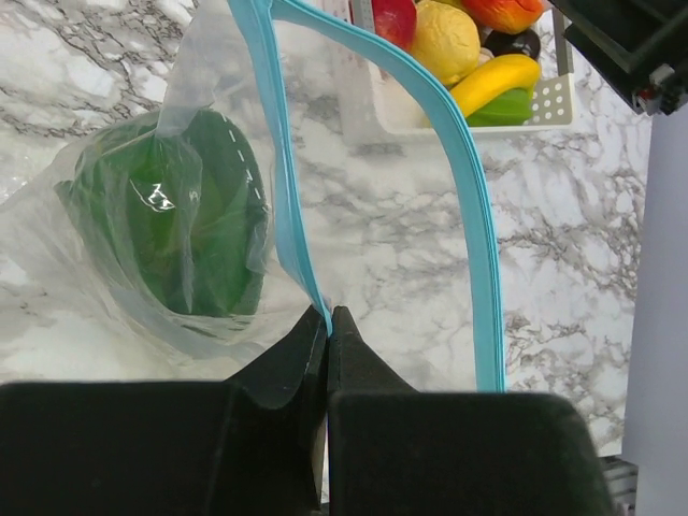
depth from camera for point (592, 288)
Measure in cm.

~67.6 cm

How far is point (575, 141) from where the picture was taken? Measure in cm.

~64.4 cm

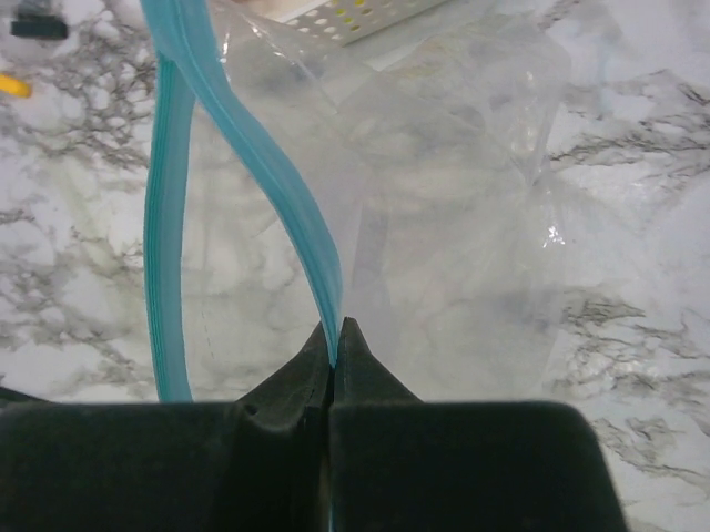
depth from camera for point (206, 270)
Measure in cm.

~43.1 cm

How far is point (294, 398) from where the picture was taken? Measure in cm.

~8.1 cm

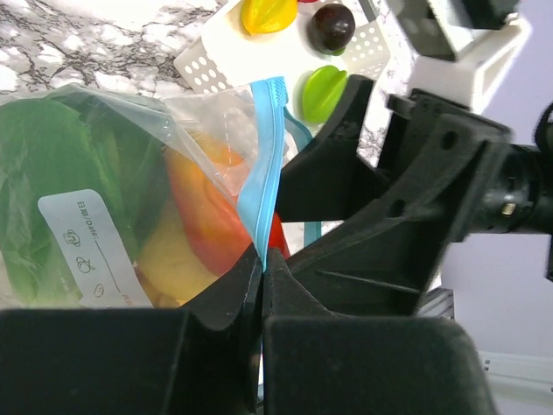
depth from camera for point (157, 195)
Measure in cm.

~15.4 cm

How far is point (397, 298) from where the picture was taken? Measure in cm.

~17.1 cm

